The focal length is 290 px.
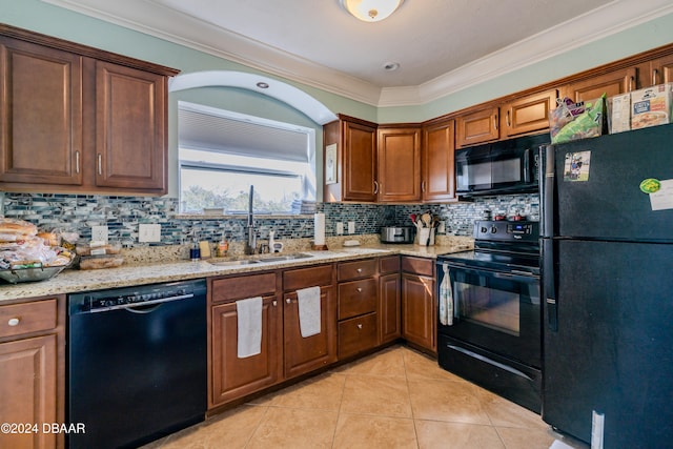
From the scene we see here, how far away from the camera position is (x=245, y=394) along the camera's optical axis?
1936 millimetres

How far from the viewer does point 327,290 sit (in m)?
2.34

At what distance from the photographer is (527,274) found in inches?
74.7

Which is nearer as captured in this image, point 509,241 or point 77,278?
point 77,278

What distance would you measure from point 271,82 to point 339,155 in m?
0.88

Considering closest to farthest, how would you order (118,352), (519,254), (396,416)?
(118,352), (396,416), (519,254)

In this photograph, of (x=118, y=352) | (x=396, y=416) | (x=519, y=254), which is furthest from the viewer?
(x=519, y=254)

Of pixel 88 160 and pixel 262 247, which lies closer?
pixel 88 160

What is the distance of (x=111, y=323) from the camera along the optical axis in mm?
1486

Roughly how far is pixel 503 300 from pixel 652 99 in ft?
4.39

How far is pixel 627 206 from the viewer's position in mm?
1361

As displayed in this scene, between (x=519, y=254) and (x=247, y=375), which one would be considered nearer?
(x=247, y=375)

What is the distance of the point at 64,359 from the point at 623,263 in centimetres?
267

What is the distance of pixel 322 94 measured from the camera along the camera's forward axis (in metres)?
2.77

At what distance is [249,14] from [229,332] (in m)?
2.10

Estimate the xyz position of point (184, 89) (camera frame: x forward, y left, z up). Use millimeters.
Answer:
(2320, 1197, 1061)

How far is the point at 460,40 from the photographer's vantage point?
90.0 inches

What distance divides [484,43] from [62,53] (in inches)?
111

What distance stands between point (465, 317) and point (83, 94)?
291 centimetres

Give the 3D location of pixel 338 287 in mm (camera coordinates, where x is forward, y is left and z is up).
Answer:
(2410, -13, -516)

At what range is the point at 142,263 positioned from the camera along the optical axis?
2043 millimetres

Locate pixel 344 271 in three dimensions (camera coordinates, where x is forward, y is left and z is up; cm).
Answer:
(245, -7, -39)

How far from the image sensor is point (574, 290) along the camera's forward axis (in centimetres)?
155
